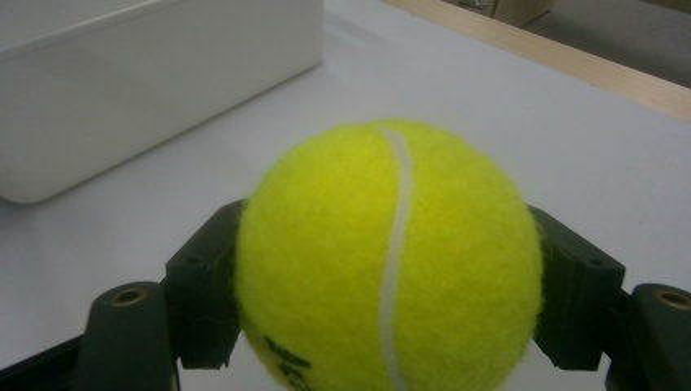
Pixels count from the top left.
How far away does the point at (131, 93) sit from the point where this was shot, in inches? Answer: ~8.9 in.
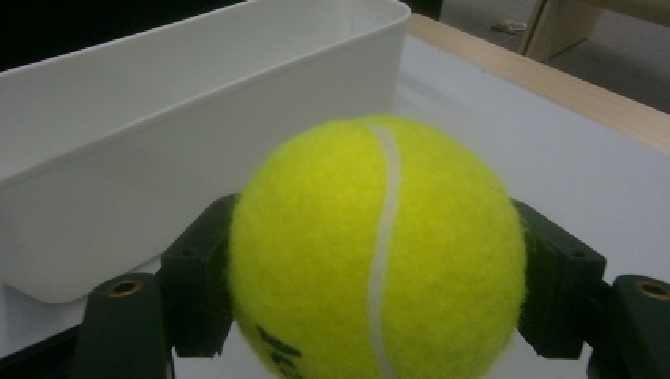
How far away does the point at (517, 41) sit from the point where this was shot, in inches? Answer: ~67.2 in.
